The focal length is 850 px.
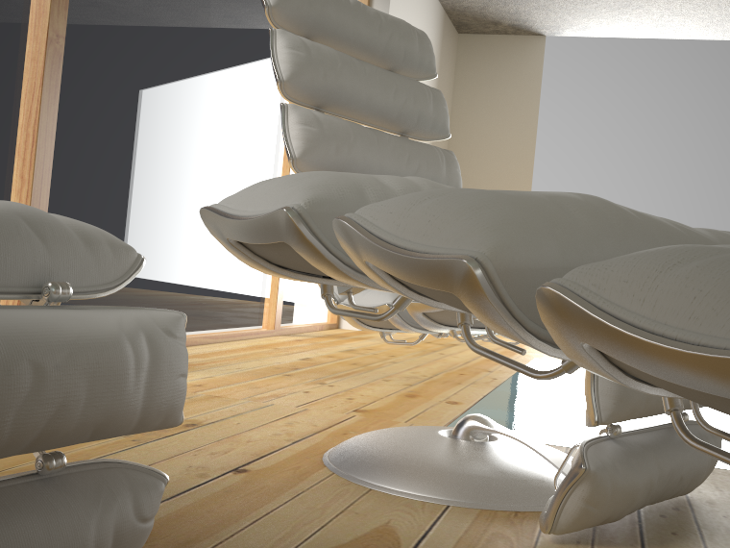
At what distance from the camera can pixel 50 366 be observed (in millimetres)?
709

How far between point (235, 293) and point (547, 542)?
9.07 ft

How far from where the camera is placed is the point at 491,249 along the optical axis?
16.2 inches

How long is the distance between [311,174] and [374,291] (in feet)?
2.95

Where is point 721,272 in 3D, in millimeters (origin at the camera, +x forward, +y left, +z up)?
(328, -140, 1)

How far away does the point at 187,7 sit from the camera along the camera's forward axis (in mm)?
3198

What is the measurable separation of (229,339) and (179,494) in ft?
8.14

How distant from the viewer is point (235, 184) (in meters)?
3.73

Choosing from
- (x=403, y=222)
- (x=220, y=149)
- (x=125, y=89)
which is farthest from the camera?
(x=220, y=149)

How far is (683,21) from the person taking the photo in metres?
6.25

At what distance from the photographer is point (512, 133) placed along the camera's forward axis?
7040 millimetres

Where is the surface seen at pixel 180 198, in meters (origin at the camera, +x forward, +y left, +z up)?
(3.28, 0.70, 0.29)

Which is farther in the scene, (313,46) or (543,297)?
(313,46)

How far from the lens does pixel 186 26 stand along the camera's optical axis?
3.21m

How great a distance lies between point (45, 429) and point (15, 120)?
1.89m

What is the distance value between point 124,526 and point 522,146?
649cm

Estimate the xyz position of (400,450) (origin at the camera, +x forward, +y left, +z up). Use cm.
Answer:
(153, -6, -32)

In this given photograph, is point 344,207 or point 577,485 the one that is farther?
point 577,485

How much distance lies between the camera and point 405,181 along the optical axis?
2.05ft

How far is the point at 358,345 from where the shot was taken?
4.15 m

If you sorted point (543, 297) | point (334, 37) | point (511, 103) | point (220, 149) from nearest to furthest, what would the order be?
point (543, 297) < point (334, 37) < point (220, 149) < point (511, 103)

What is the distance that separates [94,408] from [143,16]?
2444mm

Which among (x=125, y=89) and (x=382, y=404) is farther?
(x=125, y=89)
